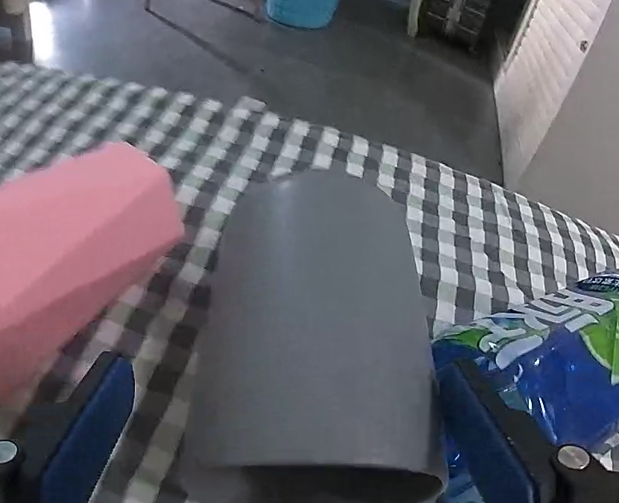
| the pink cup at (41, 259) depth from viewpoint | 0.120 metres |
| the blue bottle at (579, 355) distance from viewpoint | 0.119 metres |
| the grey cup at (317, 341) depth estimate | 0.102 metres |
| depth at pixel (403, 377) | 0.101 metres |
